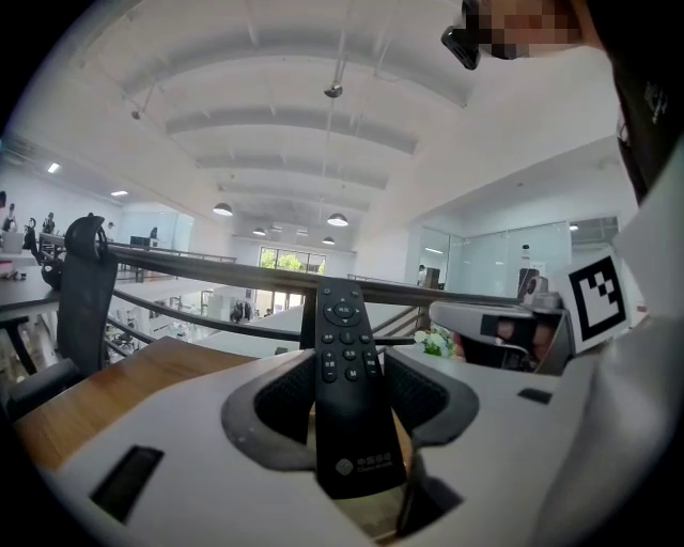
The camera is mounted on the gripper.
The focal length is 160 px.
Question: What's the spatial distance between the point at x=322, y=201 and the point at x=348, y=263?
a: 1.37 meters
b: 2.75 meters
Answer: b

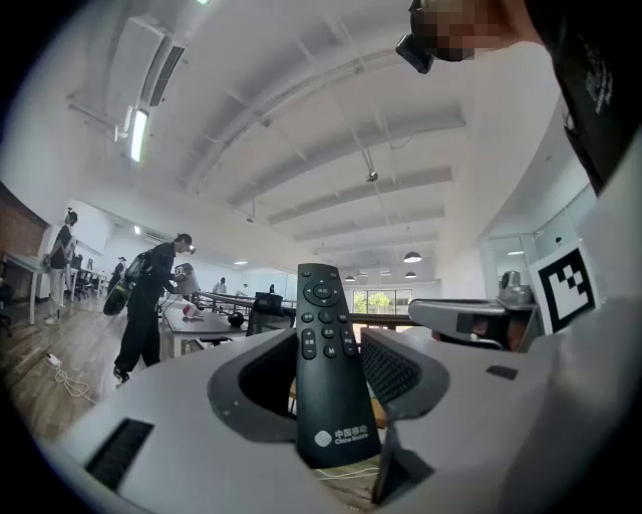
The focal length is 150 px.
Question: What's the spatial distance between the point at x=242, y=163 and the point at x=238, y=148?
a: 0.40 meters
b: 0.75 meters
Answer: a

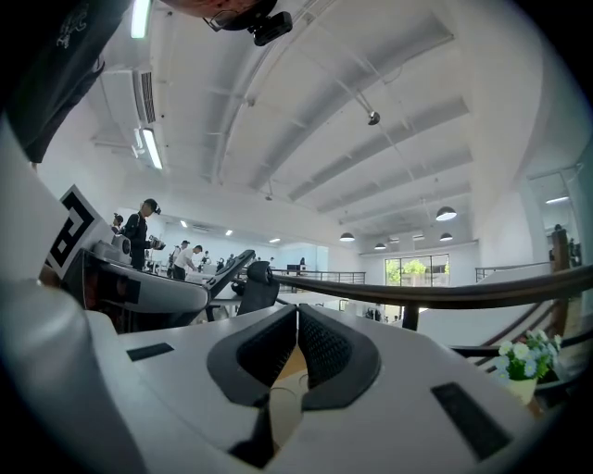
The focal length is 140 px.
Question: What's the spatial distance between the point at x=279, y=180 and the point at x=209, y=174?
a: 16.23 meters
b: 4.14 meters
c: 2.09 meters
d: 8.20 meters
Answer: c

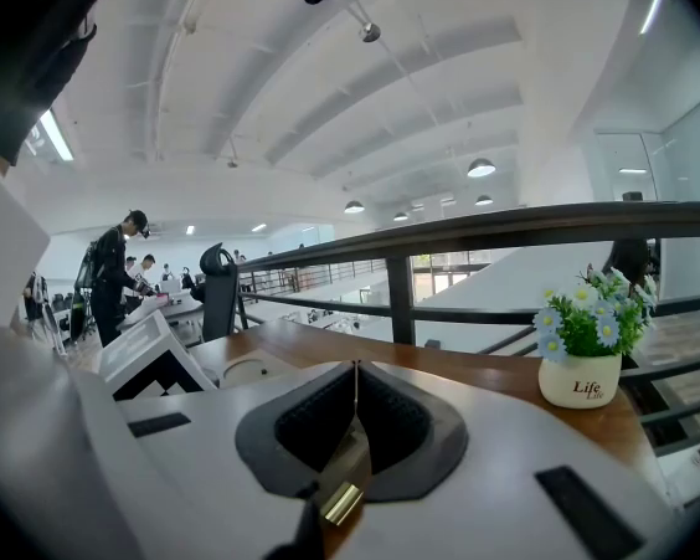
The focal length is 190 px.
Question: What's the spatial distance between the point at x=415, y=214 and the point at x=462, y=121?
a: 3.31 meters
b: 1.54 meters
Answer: a

